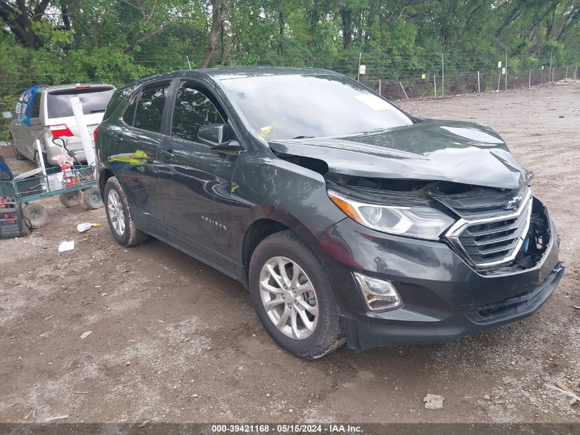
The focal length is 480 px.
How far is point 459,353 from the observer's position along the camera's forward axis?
10.4ft

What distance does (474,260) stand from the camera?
8.66ft

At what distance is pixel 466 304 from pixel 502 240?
449mm

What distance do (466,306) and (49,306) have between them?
3571mm

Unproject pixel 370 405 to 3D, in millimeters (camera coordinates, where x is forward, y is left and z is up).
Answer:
(2742, -459, -1066)

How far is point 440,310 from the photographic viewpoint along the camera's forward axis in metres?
2.61

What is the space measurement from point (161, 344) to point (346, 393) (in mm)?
1455

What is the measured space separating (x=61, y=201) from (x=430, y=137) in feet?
20.7

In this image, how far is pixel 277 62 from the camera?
80.8 feet

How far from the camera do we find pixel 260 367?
3.16m

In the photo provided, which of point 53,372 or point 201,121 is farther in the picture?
point 201,121

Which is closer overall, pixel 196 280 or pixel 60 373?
pixel 60 373

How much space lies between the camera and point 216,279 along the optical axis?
182 inches

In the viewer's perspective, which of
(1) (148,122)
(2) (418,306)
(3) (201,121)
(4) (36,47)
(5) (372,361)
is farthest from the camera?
(4) (36,47)

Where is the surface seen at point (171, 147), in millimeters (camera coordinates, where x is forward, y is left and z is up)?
(4247, 1043, 617)

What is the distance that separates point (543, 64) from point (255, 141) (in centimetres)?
4956

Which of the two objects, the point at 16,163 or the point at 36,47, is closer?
the point at 16,163

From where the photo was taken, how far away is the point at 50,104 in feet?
30.4

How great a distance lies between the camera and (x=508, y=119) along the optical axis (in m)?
16.5

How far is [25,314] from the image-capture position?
166 inches

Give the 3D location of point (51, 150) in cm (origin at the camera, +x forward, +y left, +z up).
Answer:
(909, 450, 125)

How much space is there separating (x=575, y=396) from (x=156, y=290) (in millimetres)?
3376

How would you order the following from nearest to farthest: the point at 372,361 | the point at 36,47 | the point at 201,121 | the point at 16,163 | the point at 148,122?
the point at 372,361 < the point at 201,121 < the point at 148,122 < the point at 16,163 < the point at 36,47
